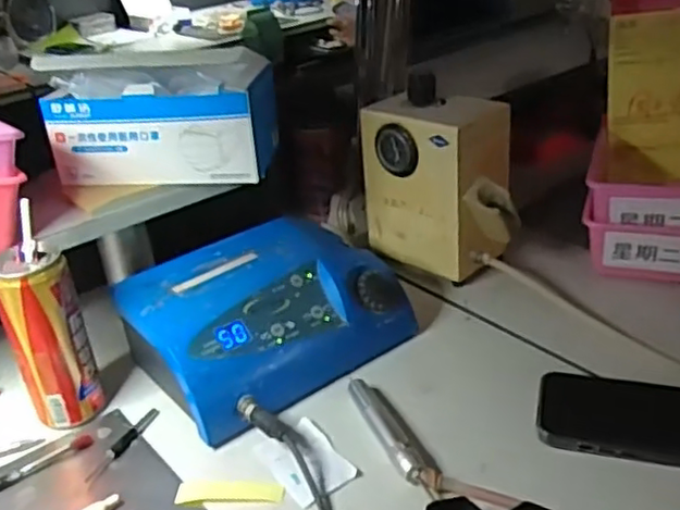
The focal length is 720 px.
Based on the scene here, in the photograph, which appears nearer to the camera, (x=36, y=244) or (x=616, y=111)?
(x=36, y=244)

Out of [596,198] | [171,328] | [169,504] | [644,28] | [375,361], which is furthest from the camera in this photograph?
[644,28]

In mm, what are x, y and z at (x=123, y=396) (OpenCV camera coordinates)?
(-181, 118, 591)

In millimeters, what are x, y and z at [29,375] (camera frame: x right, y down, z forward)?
(-235, 92, 534)

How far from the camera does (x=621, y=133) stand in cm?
79.7

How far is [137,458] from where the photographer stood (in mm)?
527

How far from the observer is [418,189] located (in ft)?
2.273

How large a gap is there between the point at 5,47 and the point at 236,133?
138.9 centimetres

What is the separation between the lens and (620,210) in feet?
2.196

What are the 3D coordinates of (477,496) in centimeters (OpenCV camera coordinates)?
(8.9, 15.8, 46.9)

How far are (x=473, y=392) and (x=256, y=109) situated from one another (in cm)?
29.1

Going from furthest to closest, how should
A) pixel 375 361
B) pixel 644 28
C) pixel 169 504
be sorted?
pixel 644 28, pixel 375 361, pixel 169 504

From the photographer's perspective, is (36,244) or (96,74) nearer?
(36,244)

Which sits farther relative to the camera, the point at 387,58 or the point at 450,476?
the point at 387,58

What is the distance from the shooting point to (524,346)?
2.007 ft

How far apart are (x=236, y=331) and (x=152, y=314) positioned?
2.57 inches

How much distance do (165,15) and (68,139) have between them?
1.595 metres

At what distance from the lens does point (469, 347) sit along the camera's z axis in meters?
0.620

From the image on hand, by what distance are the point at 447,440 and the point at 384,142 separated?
0.986 feet

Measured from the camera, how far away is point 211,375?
0.529m

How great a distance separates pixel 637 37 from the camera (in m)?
0.765

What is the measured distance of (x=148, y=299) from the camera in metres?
0.565

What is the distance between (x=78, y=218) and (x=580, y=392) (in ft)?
1.378
